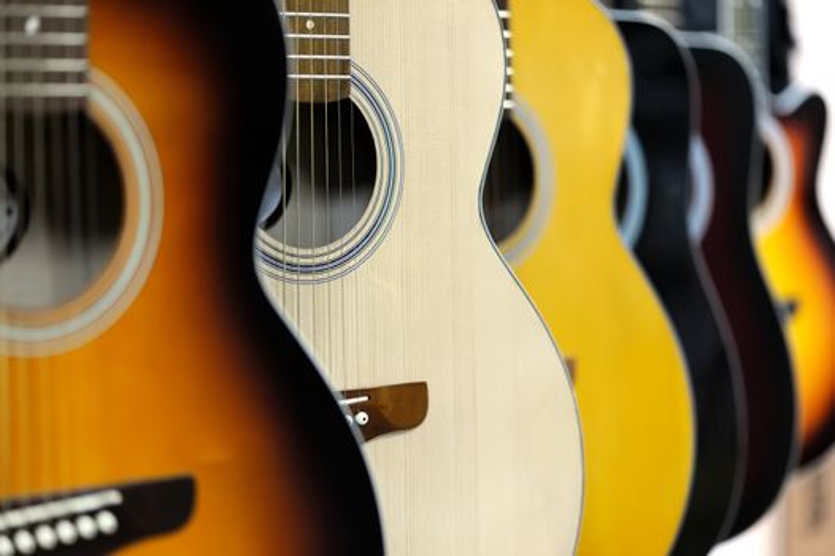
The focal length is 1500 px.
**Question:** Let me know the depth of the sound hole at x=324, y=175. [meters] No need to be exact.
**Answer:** 0.95 m.

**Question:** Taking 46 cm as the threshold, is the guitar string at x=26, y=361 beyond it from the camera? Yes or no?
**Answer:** Yes.

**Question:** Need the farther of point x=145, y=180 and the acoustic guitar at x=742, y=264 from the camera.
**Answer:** The acoustic guitar at x=742, y=264.

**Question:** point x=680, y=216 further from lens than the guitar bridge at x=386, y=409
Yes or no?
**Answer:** Yes.

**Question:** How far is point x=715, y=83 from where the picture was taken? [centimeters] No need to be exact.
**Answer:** 130 cm.

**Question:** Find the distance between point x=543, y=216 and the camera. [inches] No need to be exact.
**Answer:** 44 in.

